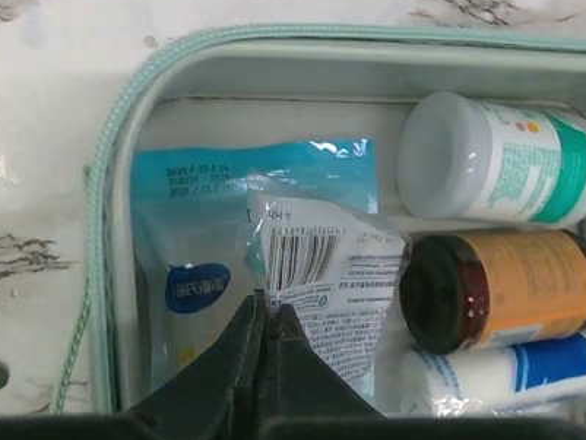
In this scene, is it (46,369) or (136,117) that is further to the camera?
(46,369)

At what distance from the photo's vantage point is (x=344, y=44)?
0.135 metres

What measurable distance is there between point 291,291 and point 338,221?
0.022m

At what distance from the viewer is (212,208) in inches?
7.52

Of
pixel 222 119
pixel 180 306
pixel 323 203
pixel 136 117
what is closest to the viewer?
pixel 136 117

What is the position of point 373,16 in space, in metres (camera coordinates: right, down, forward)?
(0.032, -0.080, 0.228)

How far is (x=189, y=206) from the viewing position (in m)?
0.189

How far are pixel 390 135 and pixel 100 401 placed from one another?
0.485 ft

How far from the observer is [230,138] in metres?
0.206

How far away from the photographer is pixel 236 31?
0.127 metres

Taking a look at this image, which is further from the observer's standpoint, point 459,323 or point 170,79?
point 459,323

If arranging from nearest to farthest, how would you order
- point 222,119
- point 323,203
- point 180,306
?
point 323,203
point 180,306
point 222,119

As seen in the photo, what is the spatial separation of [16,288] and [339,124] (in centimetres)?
12.8

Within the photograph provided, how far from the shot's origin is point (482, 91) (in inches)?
7.73

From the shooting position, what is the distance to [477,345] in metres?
0.204

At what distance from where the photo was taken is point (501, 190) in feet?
0.640

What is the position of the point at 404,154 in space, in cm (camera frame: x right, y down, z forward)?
(4.2, -2.5, 21.9)

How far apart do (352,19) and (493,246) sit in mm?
102

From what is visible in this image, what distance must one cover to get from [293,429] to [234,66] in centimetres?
11.7

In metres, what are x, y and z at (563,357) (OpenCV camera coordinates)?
(0.110, 0.056, 0.229)

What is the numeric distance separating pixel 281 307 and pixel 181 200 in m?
0.068

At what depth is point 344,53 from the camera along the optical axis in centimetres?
13.5

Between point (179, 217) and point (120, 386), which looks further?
point (179, 217)
